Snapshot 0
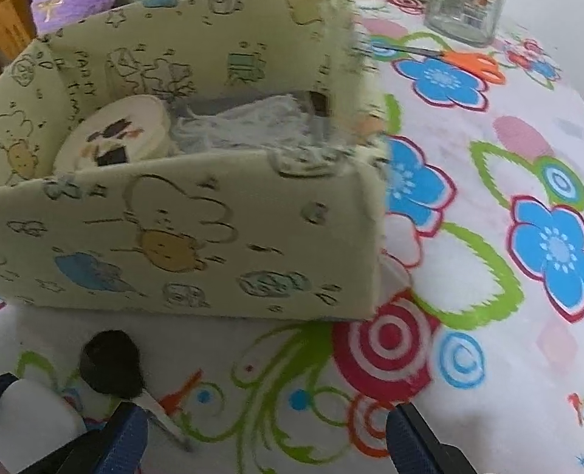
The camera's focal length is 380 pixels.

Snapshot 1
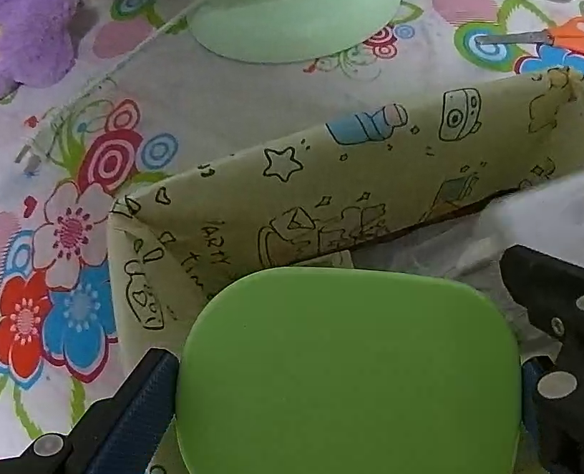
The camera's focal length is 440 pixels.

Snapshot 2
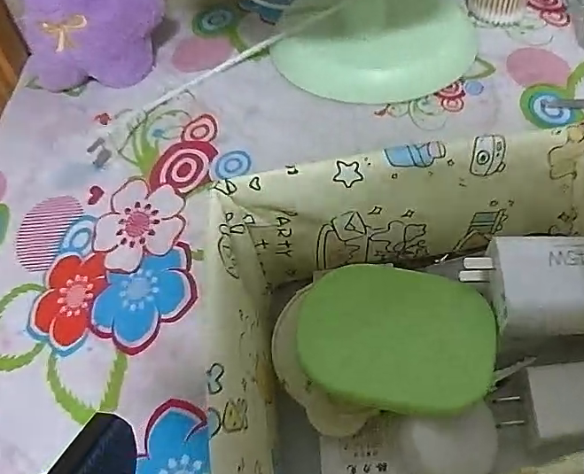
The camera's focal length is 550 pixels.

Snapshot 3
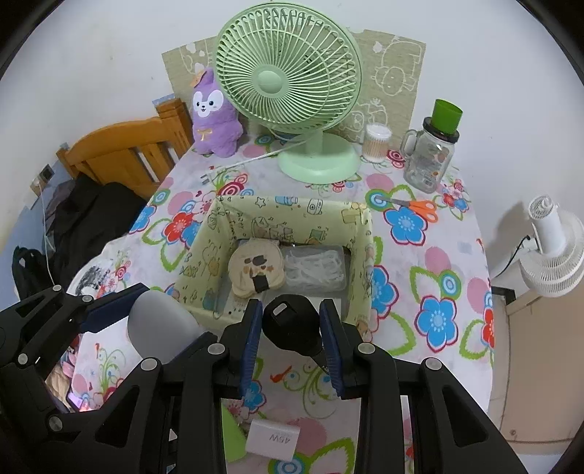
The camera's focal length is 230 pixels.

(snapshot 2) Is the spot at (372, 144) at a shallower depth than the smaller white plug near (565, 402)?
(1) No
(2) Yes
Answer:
1
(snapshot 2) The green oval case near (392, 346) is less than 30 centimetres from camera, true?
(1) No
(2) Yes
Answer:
2
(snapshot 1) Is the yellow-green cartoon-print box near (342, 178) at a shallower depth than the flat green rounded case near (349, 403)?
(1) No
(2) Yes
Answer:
1
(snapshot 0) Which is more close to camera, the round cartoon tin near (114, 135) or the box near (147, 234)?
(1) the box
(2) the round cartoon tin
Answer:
1
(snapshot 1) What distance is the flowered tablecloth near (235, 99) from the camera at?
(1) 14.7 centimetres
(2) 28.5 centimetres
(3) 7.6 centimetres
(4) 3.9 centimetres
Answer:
2
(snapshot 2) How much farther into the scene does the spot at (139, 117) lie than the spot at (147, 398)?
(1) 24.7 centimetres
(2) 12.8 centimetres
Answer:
2
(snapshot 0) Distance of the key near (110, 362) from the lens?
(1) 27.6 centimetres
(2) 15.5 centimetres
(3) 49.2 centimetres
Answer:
2
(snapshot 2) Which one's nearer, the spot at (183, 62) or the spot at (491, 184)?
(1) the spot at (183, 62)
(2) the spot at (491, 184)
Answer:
2
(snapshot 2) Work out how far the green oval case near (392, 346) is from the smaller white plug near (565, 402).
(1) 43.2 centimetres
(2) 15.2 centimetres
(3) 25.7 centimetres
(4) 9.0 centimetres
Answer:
4
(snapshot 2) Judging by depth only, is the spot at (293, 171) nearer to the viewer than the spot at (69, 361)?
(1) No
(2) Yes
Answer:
2
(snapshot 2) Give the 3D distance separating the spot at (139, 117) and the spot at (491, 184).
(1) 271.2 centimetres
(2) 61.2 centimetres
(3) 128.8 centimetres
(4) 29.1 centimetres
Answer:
4
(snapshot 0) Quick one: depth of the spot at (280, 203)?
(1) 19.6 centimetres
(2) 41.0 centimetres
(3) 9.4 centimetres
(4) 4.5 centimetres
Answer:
3
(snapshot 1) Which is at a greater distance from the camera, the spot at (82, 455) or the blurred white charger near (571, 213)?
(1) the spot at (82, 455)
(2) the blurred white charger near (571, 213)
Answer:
2
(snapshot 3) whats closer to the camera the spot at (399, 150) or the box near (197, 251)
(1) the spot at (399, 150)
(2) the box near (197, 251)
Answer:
2
